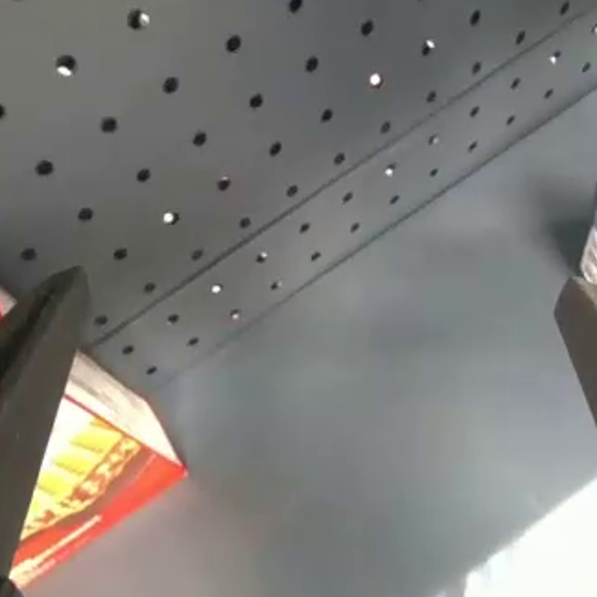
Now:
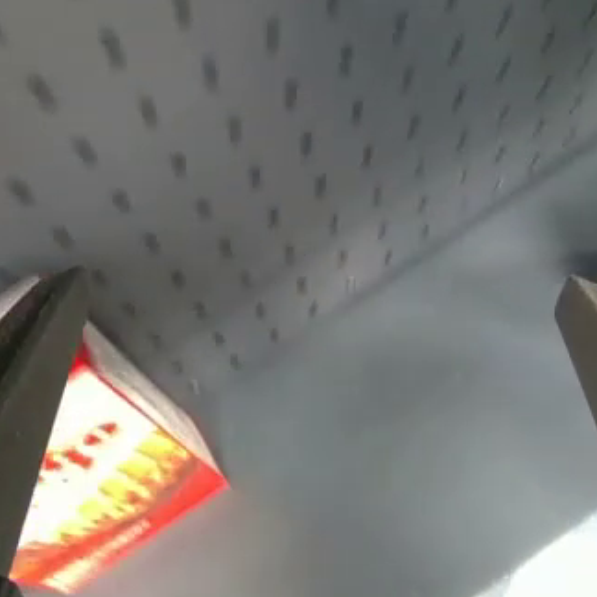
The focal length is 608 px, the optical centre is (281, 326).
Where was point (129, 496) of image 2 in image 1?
[75, 492]
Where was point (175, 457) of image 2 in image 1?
[123, 449]
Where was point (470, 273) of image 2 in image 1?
[443, 244]
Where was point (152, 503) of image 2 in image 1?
[101, 498]
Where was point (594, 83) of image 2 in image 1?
[573, 37]
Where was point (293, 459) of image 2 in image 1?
[256, 446]
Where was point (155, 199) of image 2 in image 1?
[86, 168]
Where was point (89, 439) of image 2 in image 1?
hidden
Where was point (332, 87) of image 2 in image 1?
[282, 39]
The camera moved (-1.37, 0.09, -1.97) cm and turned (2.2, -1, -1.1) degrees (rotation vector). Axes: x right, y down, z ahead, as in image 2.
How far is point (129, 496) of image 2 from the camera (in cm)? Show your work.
Same point in image 1: (75, 492)
Lens distortion: small
Corrected for the turn = (75, 492) rotated by (-2.2, 1, 1.1) degrees = (81, 512)
Disparity in x = 81 - 129 = -48 px
Pixels from centre = 81 - 281 = -200 px
Depth = (focal length * move right - pixels from centre * move ahead) / disparity = (608 * (-1.37) - (-200) * (-1.97)) / (-48) = (-832.96 - 394) / (-48) = -1226.96 / (-48) = 25.6 cm
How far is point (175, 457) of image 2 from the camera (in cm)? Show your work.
Same point in image 1: (123, 449)
Lens distortion: small
Corrected for the turn = (123, 449) rotated by (-2.2, 1, 1.1) degrees = (130, 470)
Disparity in x = 130 - 175 = -45 px
Pixels from centre = 130 - 281 = -151 px
Depth = (focal length * move right - pixels from centre * move ahead) / disparity = (608 * (-1.37) - (-151) * (-1.97)) / (-45) = (-832.96 - 297.47) / (-45) = -1130.43 / (-45) = 25.1 cm
